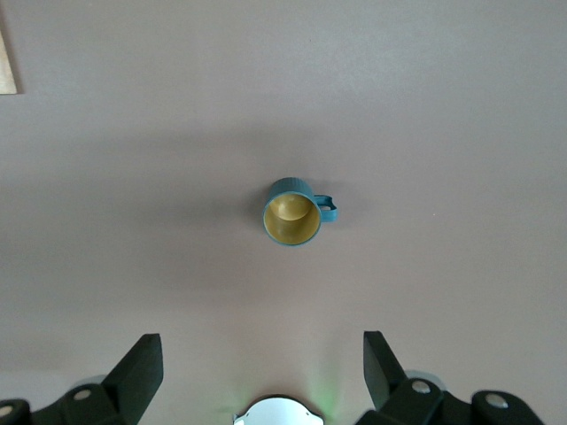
Query: I want to know the distance between the gripper fingertips and the cup. Round it.
Result: It measures 41 centimetres.
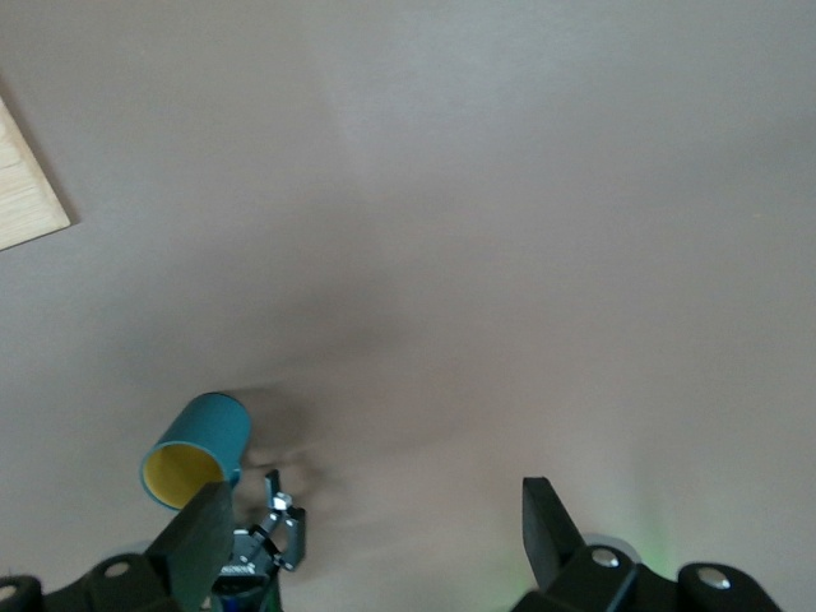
Query: I want to know the distance between the gripper fingertips and the cup. Round it.
Result: It measures 35 centimetres.
